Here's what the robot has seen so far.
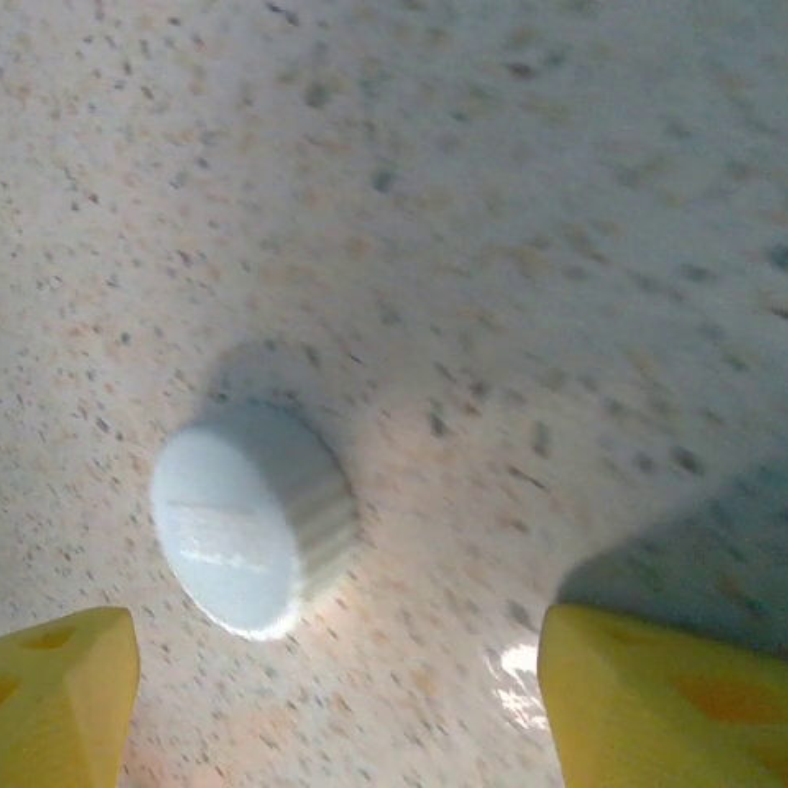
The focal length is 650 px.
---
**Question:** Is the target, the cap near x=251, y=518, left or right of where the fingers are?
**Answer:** With respect to the fingers, the cap near x=251, y=518 is located on the left.

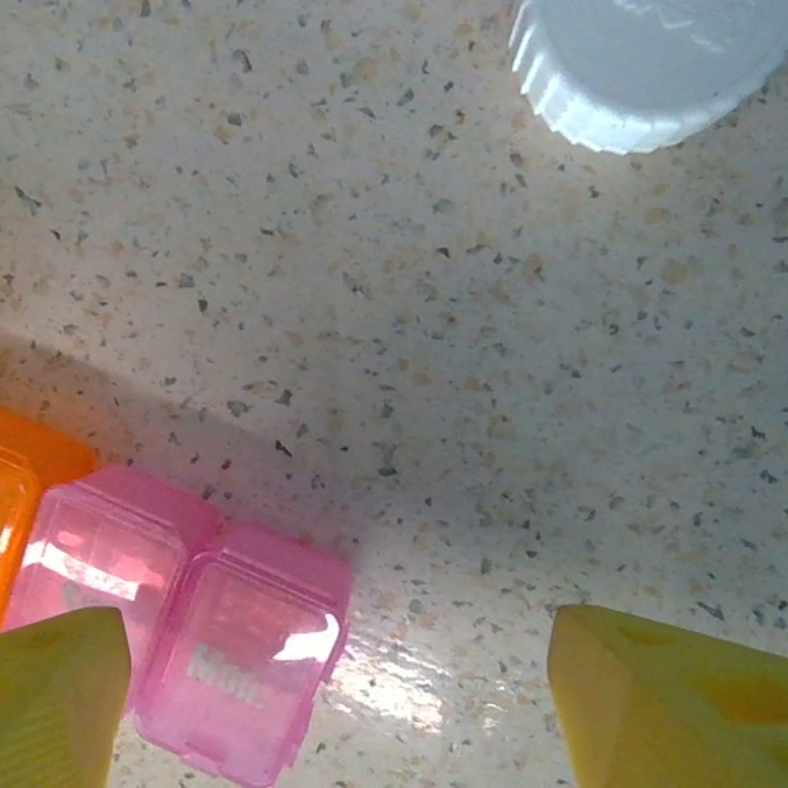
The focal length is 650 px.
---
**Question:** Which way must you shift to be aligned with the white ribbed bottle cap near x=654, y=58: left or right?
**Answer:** The lateral correction needed for the white ribbed bottle cap near x=654, y=58 is to the right.

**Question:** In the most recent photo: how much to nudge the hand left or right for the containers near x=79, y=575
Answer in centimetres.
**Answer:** The lateral shift required before the jaws line up with the containers near x=79, y=575 is 4.5cm to the left.

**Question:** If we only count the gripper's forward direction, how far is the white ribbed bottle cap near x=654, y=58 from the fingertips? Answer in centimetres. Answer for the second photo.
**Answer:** Depth-wise, along the approach, the white ribbed bottle cap near x=654, y=58 lies in front of the fingers by 4.1cm.

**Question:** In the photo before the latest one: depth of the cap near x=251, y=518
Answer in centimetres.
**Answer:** Measured from the camera, the cap near x=251, y=518 is 10.8cm away.

